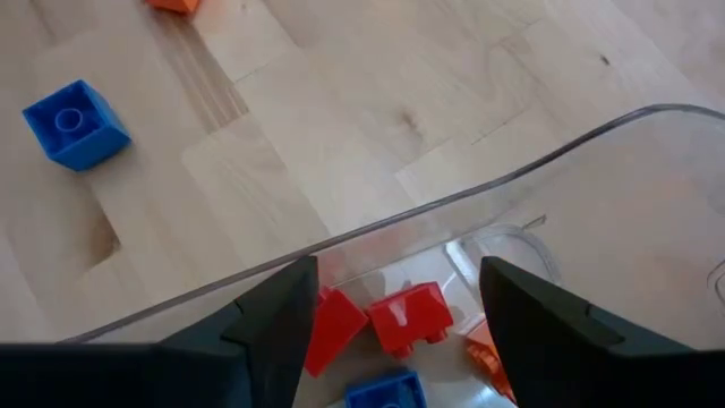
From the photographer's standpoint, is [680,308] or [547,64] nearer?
[680,308]

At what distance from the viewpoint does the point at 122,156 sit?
0.20 meters

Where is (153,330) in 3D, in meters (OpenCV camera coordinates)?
(-0.105, 0.062, 0.181)

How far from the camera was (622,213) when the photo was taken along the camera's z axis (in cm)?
20.4

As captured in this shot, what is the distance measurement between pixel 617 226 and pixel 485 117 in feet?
0.31

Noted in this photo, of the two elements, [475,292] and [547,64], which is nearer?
[475,292]

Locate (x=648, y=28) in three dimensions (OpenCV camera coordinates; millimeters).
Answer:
(182, -114, 234)

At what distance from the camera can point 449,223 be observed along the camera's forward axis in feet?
0.65

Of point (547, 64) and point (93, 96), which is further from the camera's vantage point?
point (547, 64)

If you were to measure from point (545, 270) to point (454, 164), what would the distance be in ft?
0.24

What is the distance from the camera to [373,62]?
22.1cm

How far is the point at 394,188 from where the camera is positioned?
0.20m

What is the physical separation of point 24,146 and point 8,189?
0.082 ft

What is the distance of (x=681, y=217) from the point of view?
20.4 cm

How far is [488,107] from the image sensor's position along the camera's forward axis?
0.22m

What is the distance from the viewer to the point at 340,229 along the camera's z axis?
196mm

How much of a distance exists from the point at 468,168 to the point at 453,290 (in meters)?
0.07
